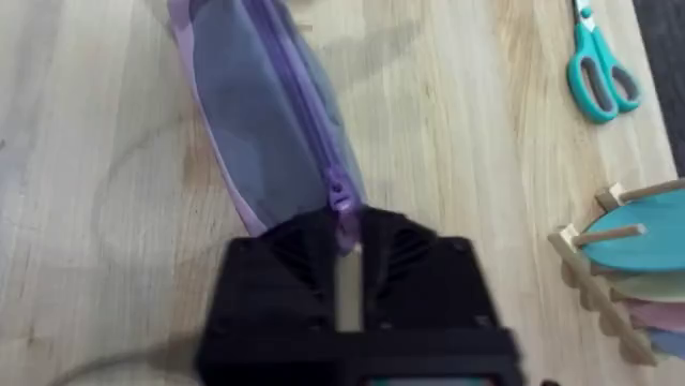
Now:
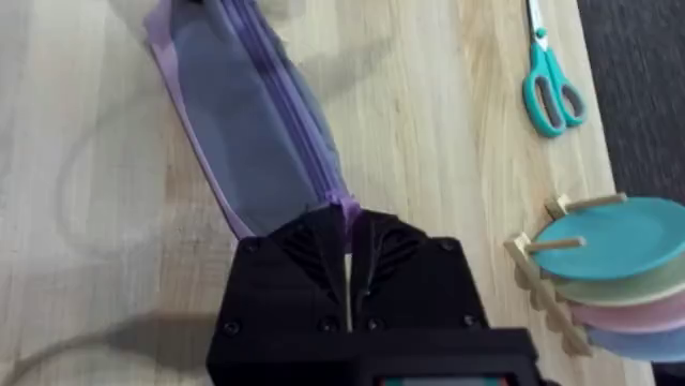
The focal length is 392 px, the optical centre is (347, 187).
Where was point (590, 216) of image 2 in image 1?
[648, 205]
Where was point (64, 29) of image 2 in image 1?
[91, 15]
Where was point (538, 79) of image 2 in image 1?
[585, 61]
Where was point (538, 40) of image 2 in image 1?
[584, 20]
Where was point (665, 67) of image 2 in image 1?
out of view
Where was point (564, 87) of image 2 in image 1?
[614, 68]
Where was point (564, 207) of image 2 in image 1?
[618, 197]
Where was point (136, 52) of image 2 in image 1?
[159, 35]
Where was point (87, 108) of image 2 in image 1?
[109, 90]
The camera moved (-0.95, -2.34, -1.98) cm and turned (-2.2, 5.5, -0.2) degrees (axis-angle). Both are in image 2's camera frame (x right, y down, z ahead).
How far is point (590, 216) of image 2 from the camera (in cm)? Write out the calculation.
In image 1: (648, 205)
Lens distortion: small
Corrected for the turn = (648, 205) rotated by (2.2, -5.5, 0.2) degrees = (592, 190)
Shift in y = 190 - 216 = -26 px
Pixels from centre = 190 - 187 = 3 px
Depth = (focal length · move down - pixels from centre · move ahead) / shift = (392 · (-2.34) - 3 · (-1.98)) / (-26) = (-917.28 - (-5.94)) / (-26) = -911.34 / (-26) = 35.1 cm
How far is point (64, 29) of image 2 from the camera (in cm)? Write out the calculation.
In image 1: (91, 15)
Lens distortion: small
Corrected for the turn = (91, 15) rotated by (2.2, -5.5, 0.2) degrees = (29, -18)
Shift in y = -18 - 29 = -47 px
Pixels from centre = -18 - 187 = -205 px
Depth = (focal length · move down - pixels from centre · move ahead) / shift = (392 · (-2.34) - (-205) · (-1.98)) / (-47) = (-917.28 - 405.9) / (-47) = -1323.18 / (-47) = 28.2 cm
